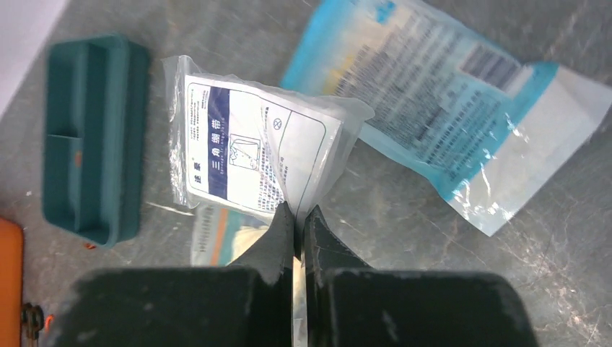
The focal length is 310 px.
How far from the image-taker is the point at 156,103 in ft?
1.021

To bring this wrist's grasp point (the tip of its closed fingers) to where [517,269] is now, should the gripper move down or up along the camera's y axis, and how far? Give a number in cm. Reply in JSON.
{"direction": "down", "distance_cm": 3.5}

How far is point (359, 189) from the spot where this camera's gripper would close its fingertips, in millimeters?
73

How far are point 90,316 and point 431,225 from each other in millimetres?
188

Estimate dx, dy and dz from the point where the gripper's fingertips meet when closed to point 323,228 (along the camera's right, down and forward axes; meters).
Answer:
(0.008, 0.002, -0.041)

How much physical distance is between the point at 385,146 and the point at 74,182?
390mm

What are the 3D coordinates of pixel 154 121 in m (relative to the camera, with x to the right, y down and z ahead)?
(-0.152, -0.054, 0.314)

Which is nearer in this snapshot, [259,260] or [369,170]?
[259,260]

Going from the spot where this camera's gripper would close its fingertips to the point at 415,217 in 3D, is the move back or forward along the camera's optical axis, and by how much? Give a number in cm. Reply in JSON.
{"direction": "forward", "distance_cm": 4.5}

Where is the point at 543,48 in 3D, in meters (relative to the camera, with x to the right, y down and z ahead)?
(0.125, -0.066, 0.162)

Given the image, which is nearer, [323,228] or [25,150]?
[323,228]

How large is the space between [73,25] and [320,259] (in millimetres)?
471

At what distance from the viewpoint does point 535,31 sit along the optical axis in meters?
0.163

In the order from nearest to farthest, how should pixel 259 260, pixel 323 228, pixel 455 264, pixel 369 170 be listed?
pixel 259 260 → pixel 323 228 → pixel 455 264 → pixel 369 170

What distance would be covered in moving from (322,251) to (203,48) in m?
0.253

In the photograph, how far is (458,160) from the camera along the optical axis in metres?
0.170

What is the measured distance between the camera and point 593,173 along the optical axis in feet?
0.503

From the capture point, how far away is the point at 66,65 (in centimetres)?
37.4

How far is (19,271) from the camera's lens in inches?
18.20

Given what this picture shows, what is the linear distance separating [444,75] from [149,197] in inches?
11.41

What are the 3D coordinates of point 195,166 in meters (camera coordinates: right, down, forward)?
(-0.059, -0.004, 0.170)

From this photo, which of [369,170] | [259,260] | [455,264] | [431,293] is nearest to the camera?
[431,293]

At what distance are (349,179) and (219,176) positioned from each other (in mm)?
91

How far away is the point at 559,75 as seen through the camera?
152 mm

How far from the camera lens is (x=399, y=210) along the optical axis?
199mm

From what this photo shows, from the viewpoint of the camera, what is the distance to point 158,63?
0.309m

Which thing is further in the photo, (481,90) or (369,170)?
(369,170)
